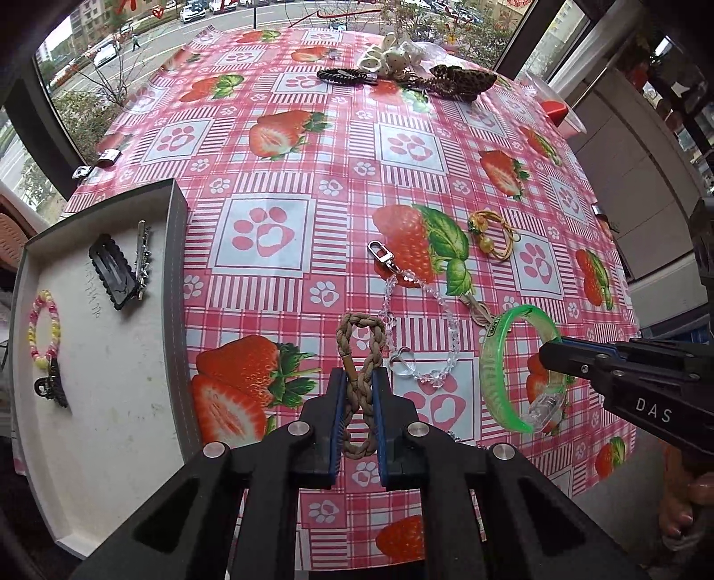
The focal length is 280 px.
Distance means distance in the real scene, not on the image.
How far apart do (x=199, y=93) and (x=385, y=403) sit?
421mm

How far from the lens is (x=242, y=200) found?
20.3 centimetres

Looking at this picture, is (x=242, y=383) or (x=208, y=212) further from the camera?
(x=208, y=212)

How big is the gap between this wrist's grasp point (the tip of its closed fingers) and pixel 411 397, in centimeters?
7.0

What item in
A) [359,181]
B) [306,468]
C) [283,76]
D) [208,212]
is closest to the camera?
[306,468]

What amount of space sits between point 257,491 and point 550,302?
0.284 meters

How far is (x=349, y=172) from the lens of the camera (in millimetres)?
231

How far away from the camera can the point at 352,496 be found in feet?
0.512

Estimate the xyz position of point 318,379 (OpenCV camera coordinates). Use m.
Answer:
(-0.028, 0.048, 0.176)

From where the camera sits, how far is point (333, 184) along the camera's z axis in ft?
0.731

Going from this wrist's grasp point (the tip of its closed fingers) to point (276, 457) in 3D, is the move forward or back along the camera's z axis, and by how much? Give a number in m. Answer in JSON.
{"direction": "back", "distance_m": 0.068}

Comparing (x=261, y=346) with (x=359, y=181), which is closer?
(x=261, y=346)

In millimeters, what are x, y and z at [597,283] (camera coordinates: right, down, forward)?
(313, -30, 266)

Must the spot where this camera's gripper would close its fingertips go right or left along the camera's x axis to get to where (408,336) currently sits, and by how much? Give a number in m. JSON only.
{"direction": "right", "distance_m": 0.034}

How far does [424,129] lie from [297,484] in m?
0.346

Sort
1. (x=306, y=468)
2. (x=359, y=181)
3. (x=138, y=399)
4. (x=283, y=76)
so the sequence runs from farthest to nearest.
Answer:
1. (x=283, y=76)
2. (x=359, y=181)
3. (x=138, y=399)
4. (x=306, y=468)

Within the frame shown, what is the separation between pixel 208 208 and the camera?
0.196 m

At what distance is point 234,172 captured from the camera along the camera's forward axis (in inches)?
8.30

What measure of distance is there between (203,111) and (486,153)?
0.355m

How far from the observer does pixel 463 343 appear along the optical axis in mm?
202

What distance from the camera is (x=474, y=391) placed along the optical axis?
193mm

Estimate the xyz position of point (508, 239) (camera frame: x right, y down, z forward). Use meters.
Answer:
(0.148, -0.067, 0.246)

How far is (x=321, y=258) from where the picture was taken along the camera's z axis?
0.201 meters

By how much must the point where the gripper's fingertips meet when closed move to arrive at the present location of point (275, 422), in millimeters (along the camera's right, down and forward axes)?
(-55, 41, 31)

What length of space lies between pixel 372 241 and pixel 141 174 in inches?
9.94

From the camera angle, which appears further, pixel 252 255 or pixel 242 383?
pixel 252 255

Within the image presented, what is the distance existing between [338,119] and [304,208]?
13.4cm
